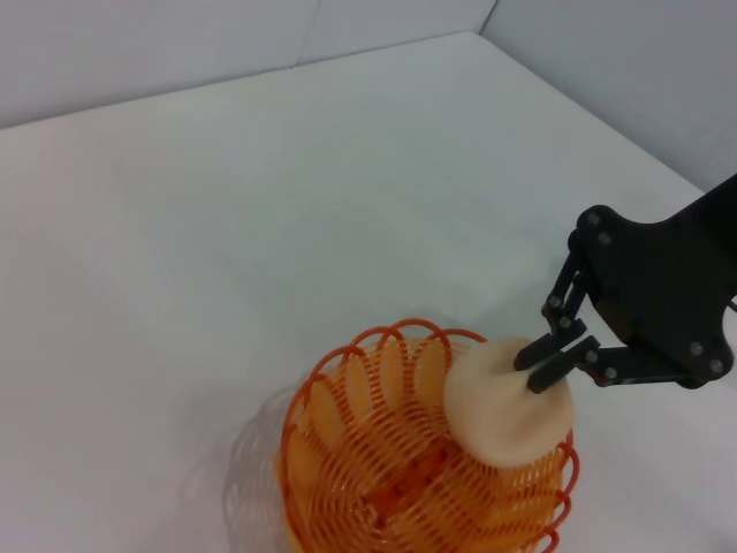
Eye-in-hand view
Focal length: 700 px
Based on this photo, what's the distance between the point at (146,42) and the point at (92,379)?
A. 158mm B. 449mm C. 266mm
C. 266mm
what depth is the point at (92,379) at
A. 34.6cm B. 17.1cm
A. 34.6cm
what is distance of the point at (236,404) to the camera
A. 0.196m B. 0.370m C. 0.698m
B. 0.370m
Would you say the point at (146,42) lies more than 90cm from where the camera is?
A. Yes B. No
B. No
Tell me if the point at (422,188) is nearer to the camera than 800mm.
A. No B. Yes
B. Yes
